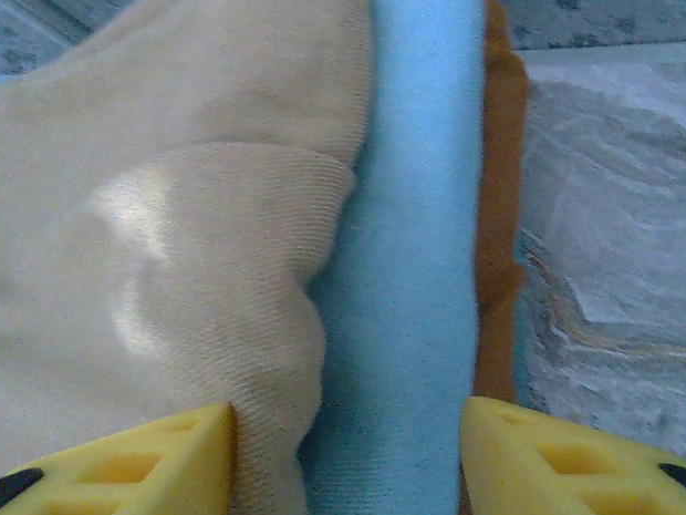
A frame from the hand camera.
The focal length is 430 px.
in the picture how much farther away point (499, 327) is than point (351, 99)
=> 0.9 in.
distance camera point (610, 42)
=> 8.4 in.
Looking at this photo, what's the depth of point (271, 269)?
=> 4.0 in.
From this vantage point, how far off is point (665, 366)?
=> 6.4 in.
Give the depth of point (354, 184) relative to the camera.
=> 4.9 in.
